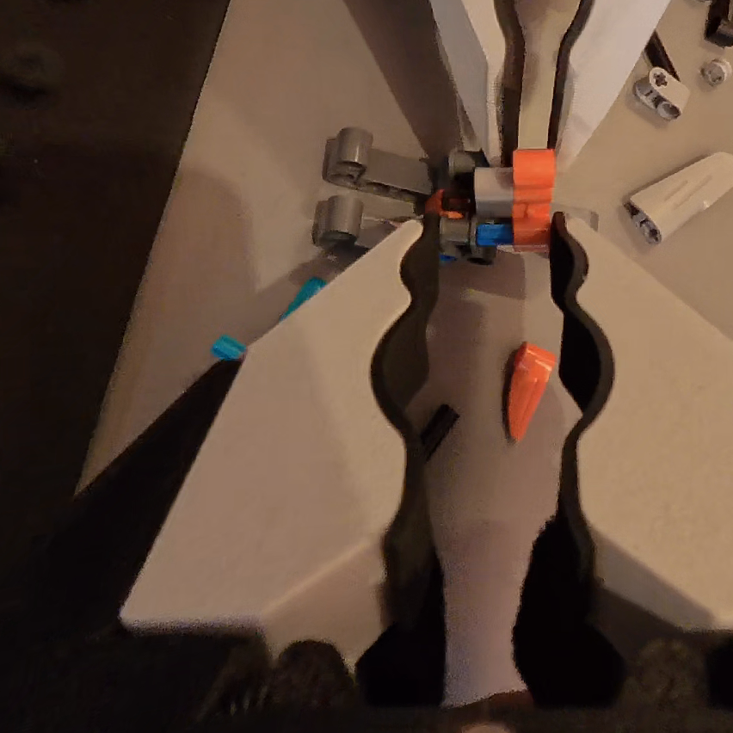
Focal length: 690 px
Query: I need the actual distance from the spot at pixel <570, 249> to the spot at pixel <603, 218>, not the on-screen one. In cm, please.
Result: 7.3
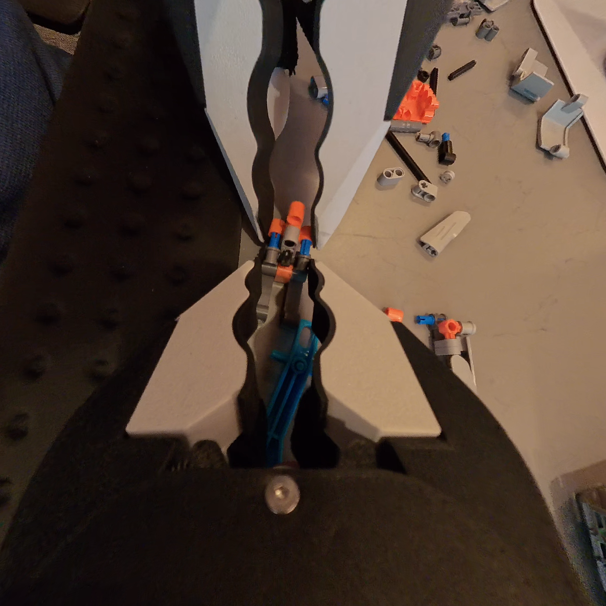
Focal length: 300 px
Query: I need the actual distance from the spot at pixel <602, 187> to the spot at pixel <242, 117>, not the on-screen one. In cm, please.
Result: 28.7
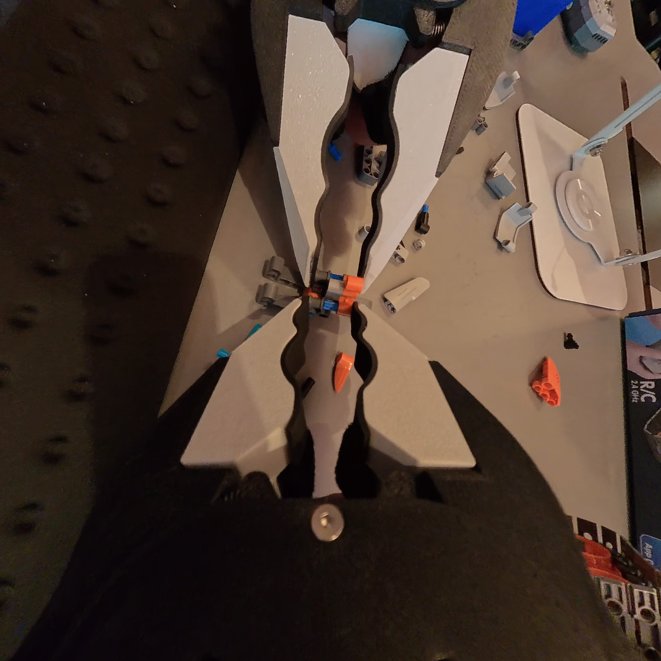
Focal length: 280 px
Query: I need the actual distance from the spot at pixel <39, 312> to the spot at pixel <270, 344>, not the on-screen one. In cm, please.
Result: 8.8
